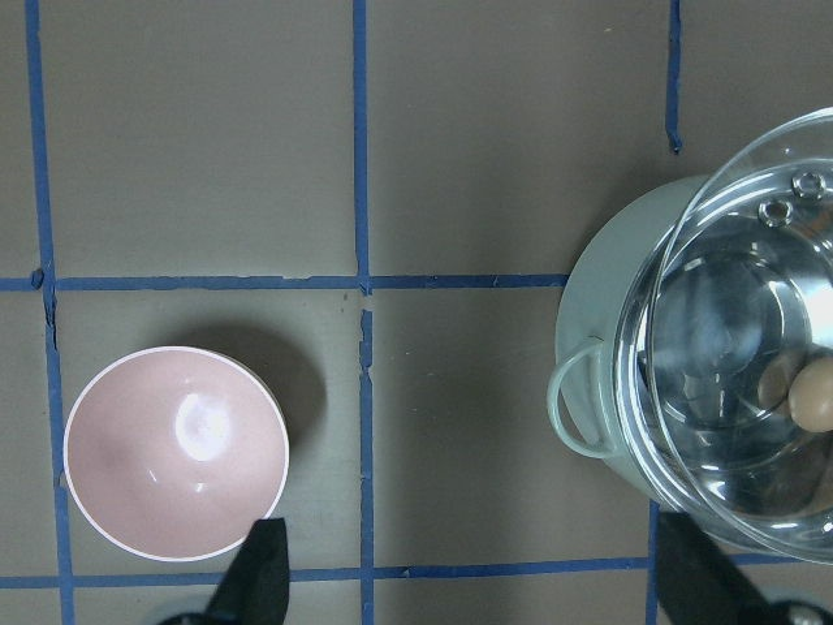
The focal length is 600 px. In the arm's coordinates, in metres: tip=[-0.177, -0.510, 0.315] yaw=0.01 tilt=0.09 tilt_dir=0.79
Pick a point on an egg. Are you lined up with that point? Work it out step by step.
Egg: pixel (811, 391)
Going straight down, the gripper lands at: (413, 367)
Gap right in the image ≈ 0.284 m
Gap up in the image ≈ -0.017 m
Image right, in the arm's axes = (cos(yaw), sin(yaw)) = (cos(0.01), sin(0.01)) = (1.000, 0.010)
Image up, in the arm's axes = (-sin(yaw), cos(yaw)) = (-0.010, 1.000)
Move = gap right × image right + gap up × image up = 0.284 × (1.000, 0.010) + (-0.017) × (-0.010, 1.000) = (0.284, -0.014) m
Goal = tip + move = (-0.177, -0.510) + (0.284, -0.014) = (0.107, -0.524) m
Length of the move = √(0.284² + (-0.014)²) = 0.284 m
Lined up (within 0.02 m)? 0.284 ≥ 0.02, so no
